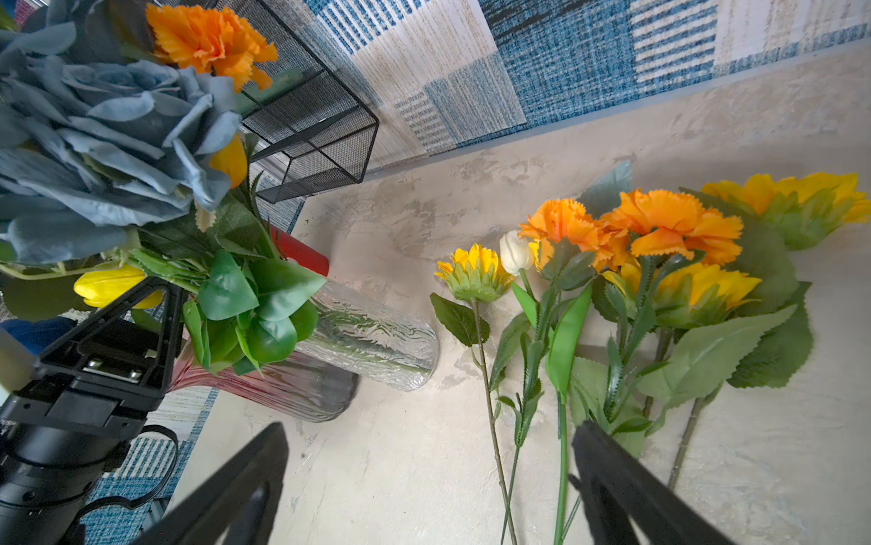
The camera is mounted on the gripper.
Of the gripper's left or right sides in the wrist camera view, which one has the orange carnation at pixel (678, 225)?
right
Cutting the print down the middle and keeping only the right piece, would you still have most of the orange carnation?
yes
